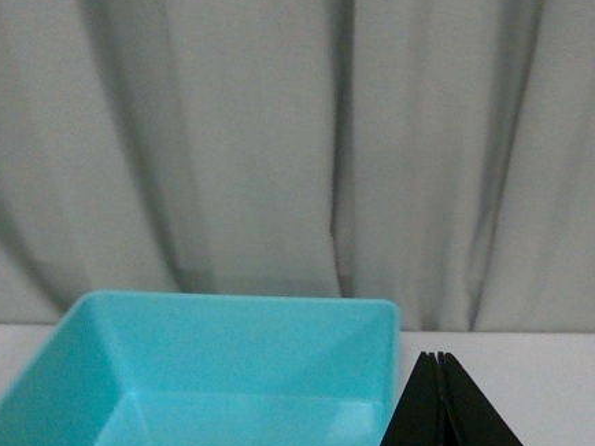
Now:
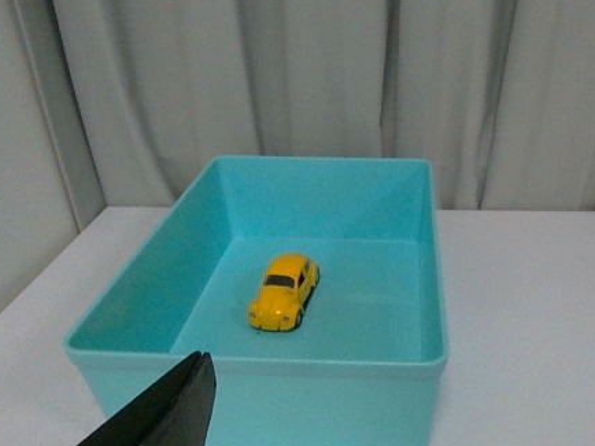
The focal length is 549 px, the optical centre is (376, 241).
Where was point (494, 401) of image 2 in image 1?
out of view
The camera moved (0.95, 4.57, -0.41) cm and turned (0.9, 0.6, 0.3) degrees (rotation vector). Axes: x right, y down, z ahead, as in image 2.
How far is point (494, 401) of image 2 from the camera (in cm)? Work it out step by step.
In image 1: out of view, so can't triangulate
Depth ≈ 42.8 cm
